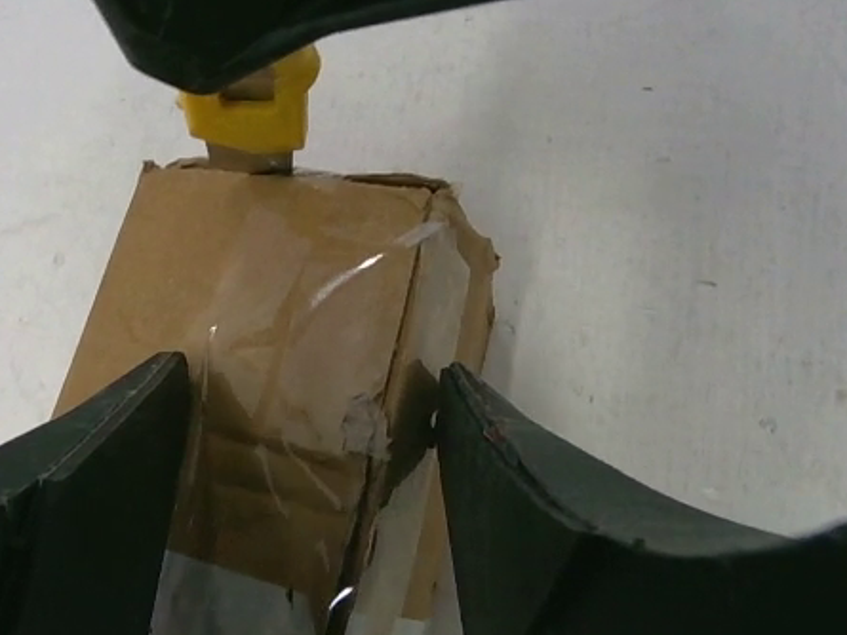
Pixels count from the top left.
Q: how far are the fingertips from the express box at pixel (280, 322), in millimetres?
About 19 millimetres
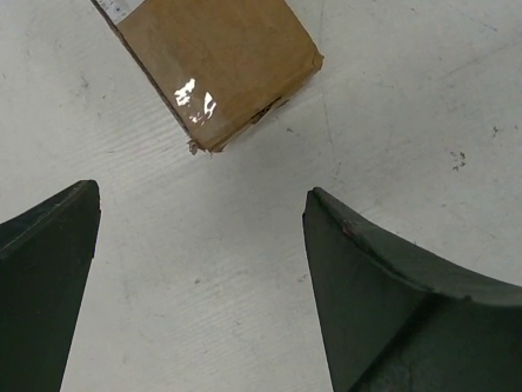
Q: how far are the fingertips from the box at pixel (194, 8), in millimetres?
About 97 millimetres
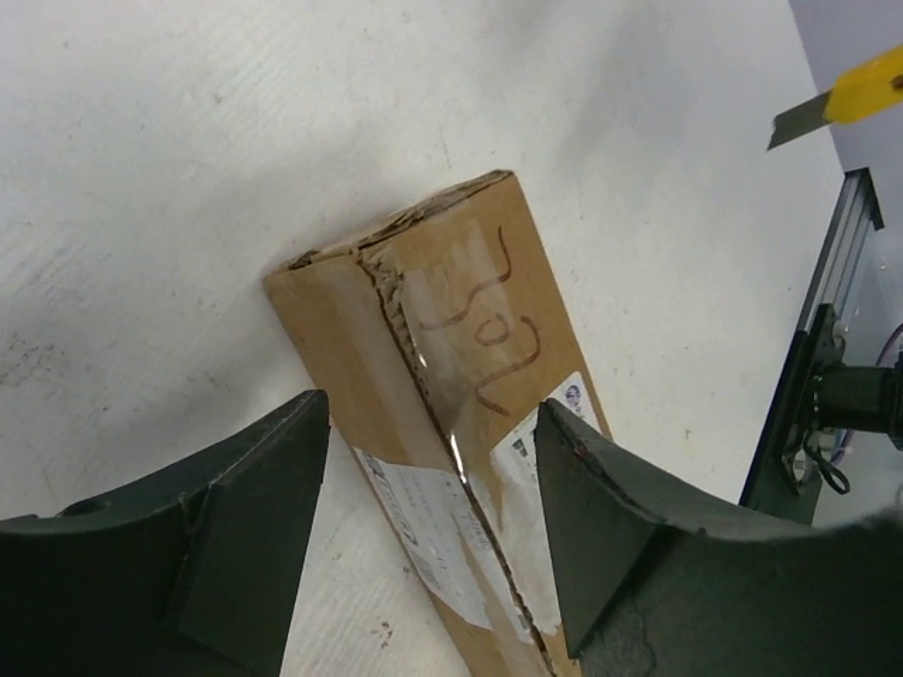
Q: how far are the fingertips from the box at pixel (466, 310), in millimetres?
About 35 millimetres
